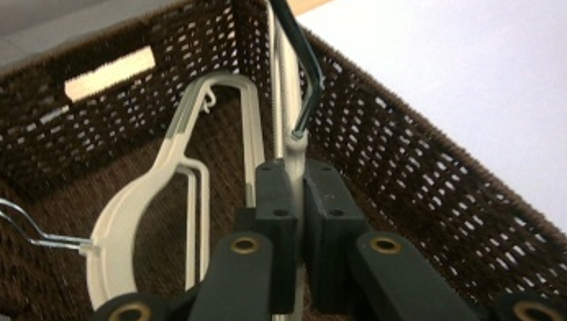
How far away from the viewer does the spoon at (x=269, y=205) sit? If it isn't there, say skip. skip
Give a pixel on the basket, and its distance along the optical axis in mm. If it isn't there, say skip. (x=423, y=189), 247 mm
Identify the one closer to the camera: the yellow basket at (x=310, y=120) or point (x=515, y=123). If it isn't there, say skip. skip
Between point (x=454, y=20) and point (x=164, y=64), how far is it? About 381 mm.
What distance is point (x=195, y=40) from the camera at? About 323 mm.
